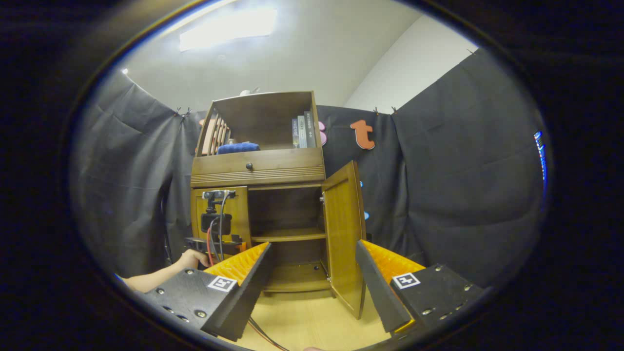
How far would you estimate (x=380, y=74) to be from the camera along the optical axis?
1.508m

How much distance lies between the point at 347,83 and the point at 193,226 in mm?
2707

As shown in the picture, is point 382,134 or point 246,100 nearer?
point 246,100

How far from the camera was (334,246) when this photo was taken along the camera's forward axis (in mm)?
473

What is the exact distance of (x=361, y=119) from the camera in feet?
3.846

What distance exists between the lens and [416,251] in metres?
0.877

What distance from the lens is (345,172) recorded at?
1.193ft

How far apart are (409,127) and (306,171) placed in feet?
3.515

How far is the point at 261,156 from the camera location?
569mm

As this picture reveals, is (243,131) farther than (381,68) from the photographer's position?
No

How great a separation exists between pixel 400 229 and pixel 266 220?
0.963 m

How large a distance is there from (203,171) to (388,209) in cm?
112.1

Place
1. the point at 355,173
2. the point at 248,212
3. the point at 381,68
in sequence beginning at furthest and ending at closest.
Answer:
the point at 381,68, the point at 248,212, the point at 355,173

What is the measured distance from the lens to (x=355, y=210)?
0.319m

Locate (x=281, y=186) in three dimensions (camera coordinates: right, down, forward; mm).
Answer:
(-114, 32, 561)

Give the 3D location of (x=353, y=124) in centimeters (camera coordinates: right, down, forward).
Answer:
(31.9, -49.0, 113.8)

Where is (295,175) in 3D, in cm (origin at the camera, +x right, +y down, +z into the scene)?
(-6.2, -1.6, 56.8)

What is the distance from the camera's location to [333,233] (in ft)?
1.582

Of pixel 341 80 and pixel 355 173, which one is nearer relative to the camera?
pixel 355 173

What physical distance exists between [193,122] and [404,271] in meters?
1.342

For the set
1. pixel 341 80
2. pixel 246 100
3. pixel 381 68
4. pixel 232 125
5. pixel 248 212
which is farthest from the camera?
pixel 341 80

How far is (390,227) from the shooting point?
97.9 centimetres

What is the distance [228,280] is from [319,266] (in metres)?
0.901
